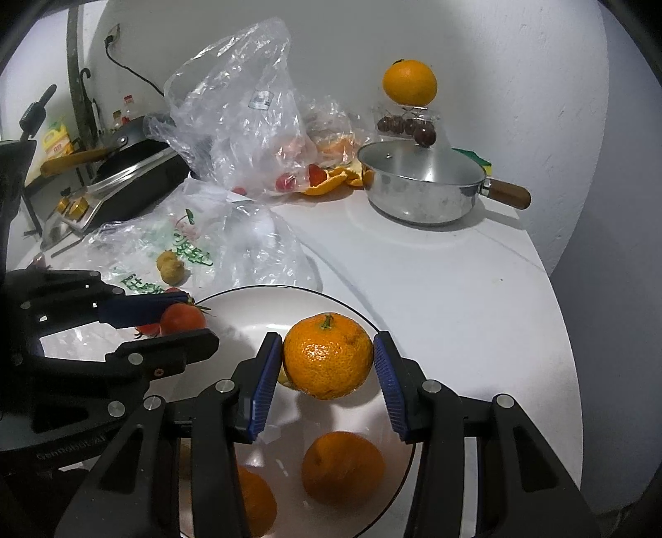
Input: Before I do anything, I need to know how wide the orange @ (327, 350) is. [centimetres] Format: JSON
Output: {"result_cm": 4.0}
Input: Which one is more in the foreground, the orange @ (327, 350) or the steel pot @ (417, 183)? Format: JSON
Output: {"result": "orange"}
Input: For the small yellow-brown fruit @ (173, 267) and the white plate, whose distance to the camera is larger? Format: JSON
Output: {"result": "small yellow-brown fruit"}
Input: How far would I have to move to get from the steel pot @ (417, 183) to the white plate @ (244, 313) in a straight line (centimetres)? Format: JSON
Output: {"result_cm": 20.2}
